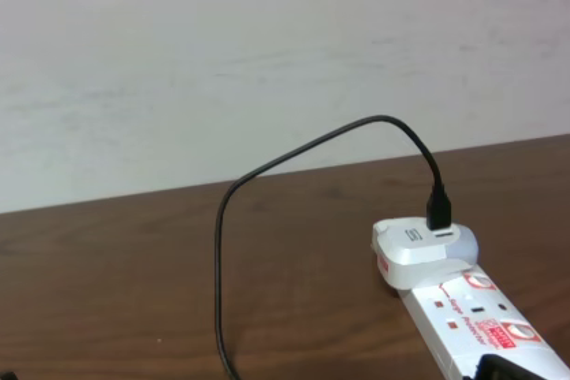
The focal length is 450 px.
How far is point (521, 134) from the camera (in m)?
0.590
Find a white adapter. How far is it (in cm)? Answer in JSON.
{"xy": [469, 321], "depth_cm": 29.2}
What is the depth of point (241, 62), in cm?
54.3
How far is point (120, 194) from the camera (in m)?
0.629
